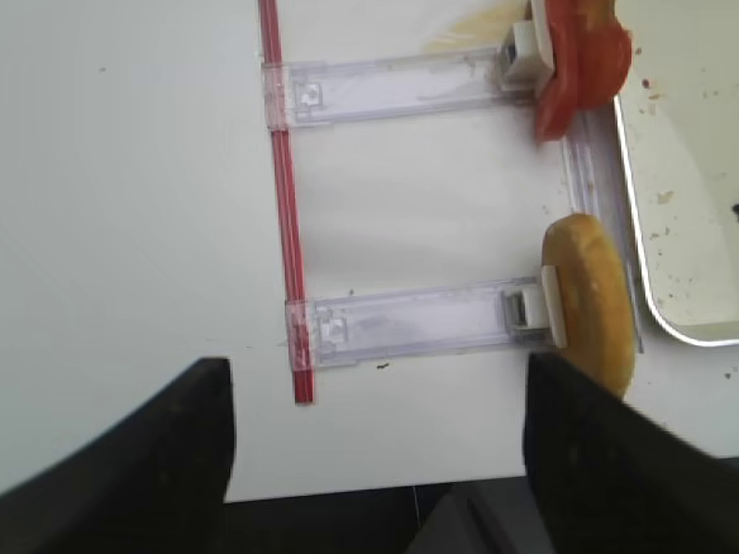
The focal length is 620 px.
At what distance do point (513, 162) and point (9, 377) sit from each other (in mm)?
305

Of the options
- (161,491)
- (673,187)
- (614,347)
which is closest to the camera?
(161,491)

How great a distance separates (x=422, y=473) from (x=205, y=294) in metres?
0.15

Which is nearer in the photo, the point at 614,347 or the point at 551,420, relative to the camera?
the point at 551,420

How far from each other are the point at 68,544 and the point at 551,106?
0.971ft

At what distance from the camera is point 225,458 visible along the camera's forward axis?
115 millimetres

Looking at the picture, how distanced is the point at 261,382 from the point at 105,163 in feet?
0.50

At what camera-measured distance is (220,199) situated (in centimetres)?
35.3

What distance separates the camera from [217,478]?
0.11m

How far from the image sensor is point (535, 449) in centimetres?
11.4

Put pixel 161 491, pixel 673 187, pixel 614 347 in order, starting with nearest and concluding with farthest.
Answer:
pixel 161 491
pixel 614 347
pixel 673 187

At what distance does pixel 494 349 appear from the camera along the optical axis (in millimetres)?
341

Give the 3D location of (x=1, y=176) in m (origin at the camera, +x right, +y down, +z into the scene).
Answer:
(-0.210, -0.058, 0.358)

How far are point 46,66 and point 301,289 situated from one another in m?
0.20

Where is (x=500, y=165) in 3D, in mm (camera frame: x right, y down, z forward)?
(74, -63, 348)

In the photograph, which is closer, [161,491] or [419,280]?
[161,491]

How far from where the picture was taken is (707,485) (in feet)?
0.24

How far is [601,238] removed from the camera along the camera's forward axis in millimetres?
259

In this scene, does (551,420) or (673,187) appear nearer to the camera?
(551,420)

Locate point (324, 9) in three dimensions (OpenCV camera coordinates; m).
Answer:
(-0.026, -0.156, 0.359)

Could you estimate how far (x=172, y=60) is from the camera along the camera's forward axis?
0.36 metres

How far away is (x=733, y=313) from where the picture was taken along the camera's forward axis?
1.105ft

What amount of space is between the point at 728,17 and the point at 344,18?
219 millimetres
